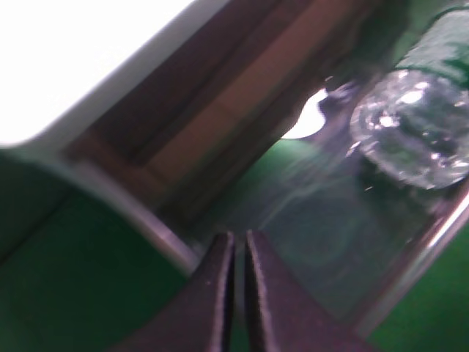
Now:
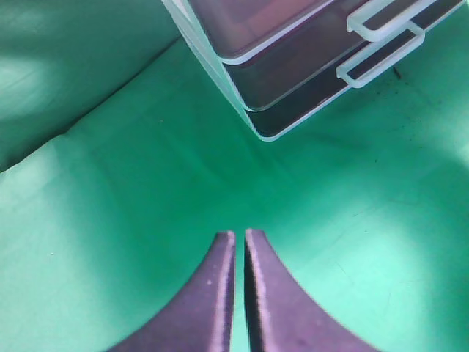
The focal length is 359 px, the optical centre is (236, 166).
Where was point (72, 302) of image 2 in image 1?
out of view
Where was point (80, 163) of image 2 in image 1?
out of view
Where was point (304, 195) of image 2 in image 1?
hidden
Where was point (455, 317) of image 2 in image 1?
out of view
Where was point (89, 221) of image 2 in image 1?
out of view
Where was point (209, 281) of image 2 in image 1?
on the gripper
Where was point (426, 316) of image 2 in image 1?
out of view
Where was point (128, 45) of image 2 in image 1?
out of view
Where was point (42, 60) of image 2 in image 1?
out of view
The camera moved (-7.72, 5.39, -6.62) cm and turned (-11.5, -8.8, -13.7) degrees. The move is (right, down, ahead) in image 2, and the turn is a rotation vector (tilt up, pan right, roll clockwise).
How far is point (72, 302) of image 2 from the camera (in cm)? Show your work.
Same point in image 1: out of view, so can't triangulate
Depth by eye ≈ 46.7 cm
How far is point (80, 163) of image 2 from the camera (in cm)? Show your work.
Same point in image 1: out of view, so can't triangulate
Depth by eye ≈ 54.8 cm
